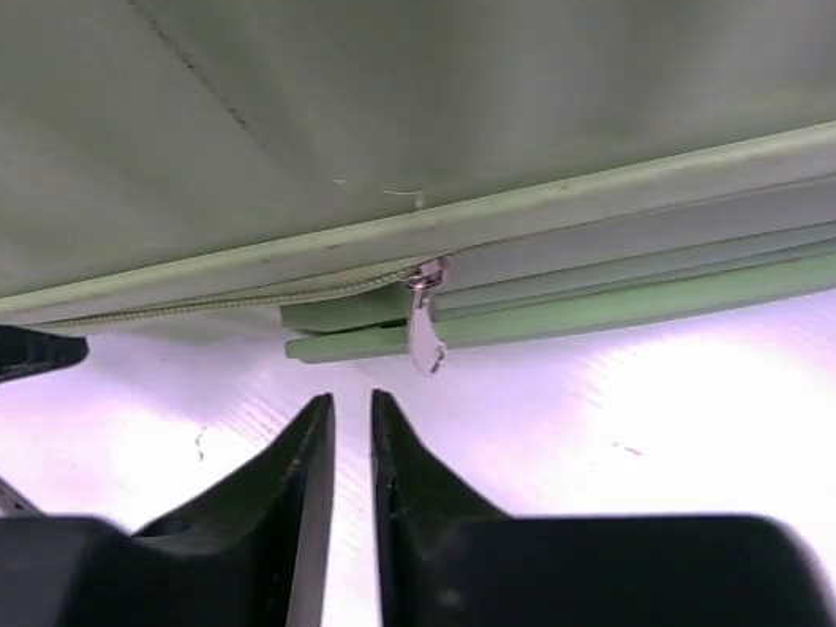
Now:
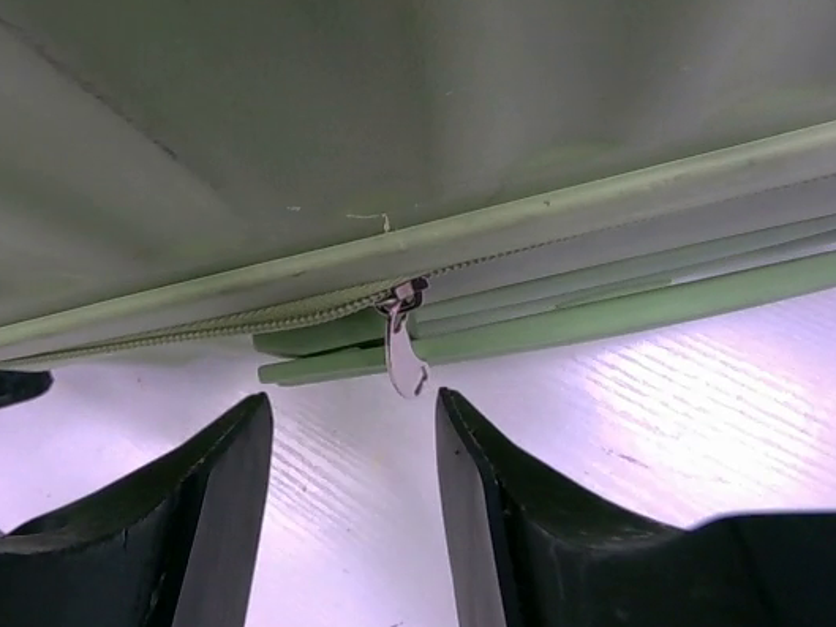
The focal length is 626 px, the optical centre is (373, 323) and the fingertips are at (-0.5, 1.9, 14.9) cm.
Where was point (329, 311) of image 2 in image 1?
[360, 284]
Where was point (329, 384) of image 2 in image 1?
[349, 363]
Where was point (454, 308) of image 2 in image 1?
[470, 296]
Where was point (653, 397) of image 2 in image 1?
[657, 392]
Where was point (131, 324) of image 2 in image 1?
[178, 289]
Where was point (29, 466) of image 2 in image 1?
[55, 437]
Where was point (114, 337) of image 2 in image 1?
[160, 302]
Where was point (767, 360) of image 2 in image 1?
[769, 361]
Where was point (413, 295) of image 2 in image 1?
[437, 272]
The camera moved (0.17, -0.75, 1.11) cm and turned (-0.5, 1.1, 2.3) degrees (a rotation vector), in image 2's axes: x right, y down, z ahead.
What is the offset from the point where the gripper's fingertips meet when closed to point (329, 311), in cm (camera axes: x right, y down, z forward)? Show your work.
Same point in image 1: (360, 284)
Lens distortion: small
Without the rotation = (360, 284) rotated by (0.5, -1.1, -2.3) degrees = (346, 279)
Disparity in y = 279 - 311 = -32 px
Pixels from centre = 279 - 323 = -44 px
Depth = (focal length × move down - pixels from centre × move ahead) / disparity = (626 × (-0.75) - (-44) × 1.11) / (-32) = (-469.5 - (-48.84)) / (-32) = -420.66 / (-32) = 13.1 cm
Right of the camera = (x - centre x) × depth / focal length = (329 - 373) × 13.1 / 626 = -0.9 cm
Down from the camera = (y - centre y) × depth / focal length = (311 - 323) × 13.1 / 626 = -0.3 cm
Offset = (right, down, depth) - fingertips = (-0.9, -0.3, 13.1) - (-0.5, 1.9, 14.9) = (-0.4, -2.2, -1.8) cm
If I closed now, would that point be between the fingertips? no
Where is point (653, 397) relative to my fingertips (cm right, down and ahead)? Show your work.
Same point in image 1: (657, 392)
Lens distortion: small
Without the rotation = (657, 392) rotated by (0.5, -1.1, -2.3) degrees = (645, 375)
Disparity in y = 375 - 397 = -22 px
Pixels from centre = 375 - 323 = 52 px
Depth = (focal length × move down - pixels from centre × move ahead) / disparity = (626 × (-0.75) - 52 × 1.11) / (-22) = (-469.5 - 57.72) / (-22) = -527.22 / (-22) = 24.0 cm
Right of the camera = (x - centre x) × depth / focal length = (653 - 373) × 24.0 / 626 = 10.7 cm
Down from the camera = (y - centre y) × depth / focal length = (397 - 323) × 24.0 / 626 = 2.8 cm
Offset = (right, down, depth) - fingertips = (10.7, 2.8, 24.0) - (-0.5, 1.9, 14.9) = (11.2, 0.9, 9.1) cm
If I closed now, would that point be between the fingertips? no
